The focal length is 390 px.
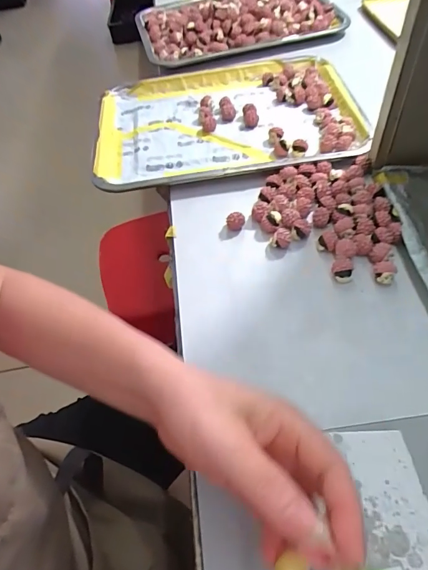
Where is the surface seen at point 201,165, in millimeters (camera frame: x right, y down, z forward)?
(-17, -157, 514)

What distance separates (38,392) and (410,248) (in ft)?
2.036

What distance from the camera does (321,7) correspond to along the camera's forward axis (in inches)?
30.50

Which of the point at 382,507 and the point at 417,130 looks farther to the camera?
the point at 417,130

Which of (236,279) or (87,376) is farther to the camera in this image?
(236,279)

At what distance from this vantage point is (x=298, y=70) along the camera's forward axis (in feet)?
2.005

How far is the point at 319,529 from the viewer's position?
0.587 feet

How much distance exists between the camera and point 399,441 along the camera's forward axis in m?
0.274

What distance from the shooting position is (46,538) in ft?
0.957

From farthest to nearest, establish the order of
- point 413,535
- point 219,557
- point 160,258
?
point 160,258
point 219,557
point 413,535

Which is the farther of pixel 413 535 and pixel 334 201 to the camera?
pixel 334 201

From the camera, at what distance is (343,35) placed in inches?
27.89

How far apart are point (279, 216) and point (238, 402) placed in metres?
0.239

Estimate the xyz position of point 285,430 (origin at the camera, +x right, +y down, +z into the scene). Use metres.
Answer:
(0.039, 0.080, 0.216)

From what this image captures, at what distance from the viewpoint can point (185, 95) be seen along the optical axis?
63.7 centimetres

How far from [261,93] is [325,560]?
605mm

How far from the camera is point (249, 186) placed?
18.49 inches

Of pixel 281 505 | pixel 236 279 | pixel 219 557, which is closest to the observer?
pixel 281 505

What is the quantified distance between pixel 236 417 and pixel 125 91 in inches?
24.32

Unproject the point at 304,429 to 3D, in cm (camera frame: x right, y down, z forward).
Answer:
(4.9, 7.9, 21.4)

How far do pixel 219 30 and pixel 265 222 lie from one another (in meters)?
0.507

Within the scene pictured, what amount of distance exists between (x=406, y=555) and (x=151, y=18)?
1016 millimetres

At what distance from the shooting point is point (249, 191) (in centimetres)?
46.5
